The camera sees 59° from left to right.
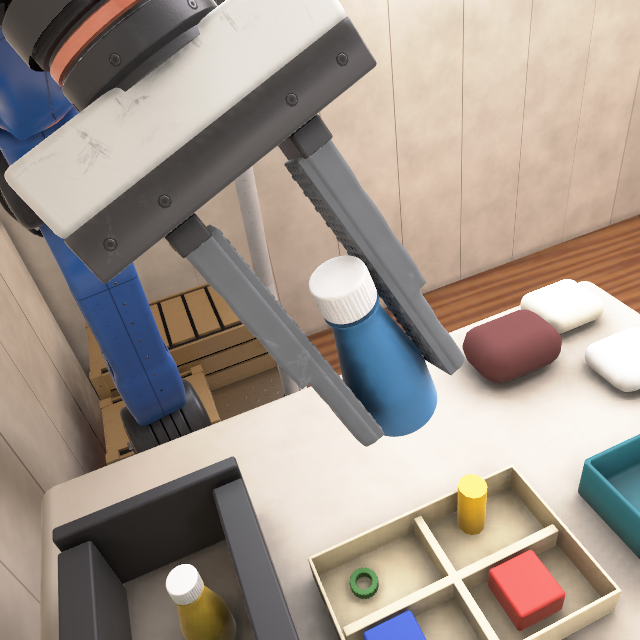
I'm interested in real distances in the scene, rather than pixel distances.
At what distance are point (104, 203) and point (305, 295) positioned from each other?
1.86 m

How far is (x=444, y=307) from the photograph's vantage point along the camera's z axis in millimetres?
2177

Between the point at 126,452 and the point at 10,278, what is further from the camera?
the point at 10,278

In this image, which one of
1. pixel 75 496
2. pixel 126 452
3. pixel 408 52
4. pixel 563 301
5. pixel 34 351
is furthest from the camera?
pixel 408 52

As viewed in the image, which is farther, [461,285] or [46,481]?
[461,285]

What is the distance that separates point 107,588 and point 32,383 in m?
0.94

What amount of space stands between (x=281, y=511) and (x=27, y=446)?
76.5 cm

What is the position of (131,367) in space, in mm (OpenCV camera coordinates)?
(-284, 72, 850)

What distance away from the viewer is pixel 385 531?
532 millimetres

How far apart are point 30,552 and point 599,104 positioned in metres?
2.24

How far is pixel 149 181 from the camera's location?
0.641ft

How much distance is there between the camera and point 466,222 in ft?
7.05

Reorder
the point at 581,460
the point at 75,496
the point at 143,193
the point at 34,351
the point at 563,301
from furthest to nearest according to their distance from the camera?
the point at 34,351 > the point at 563,301 > the point at 75,496 > the point at 581,460 > the point at 143,193

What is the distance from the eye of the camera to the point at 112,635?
46.0cm

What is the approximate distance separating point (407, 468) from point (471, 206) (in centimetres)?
168.1

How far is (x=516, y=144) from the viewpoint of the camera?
2.04 meters

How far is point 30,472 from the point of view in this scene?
1095 millimetres

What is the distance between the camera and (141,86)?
0.616 feet

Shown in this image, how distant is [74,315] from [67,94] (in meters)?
1.71

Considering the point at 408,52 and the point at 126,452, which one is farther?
the point at 408,52

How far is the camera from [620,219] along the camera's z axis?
2466 mm

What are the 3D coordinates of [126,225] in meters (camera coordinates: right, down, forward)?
(-0.067, -0.033, 0.196)

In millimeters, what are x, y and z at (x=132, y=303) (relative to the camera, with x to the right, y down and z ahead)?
(-254, -22, 765)
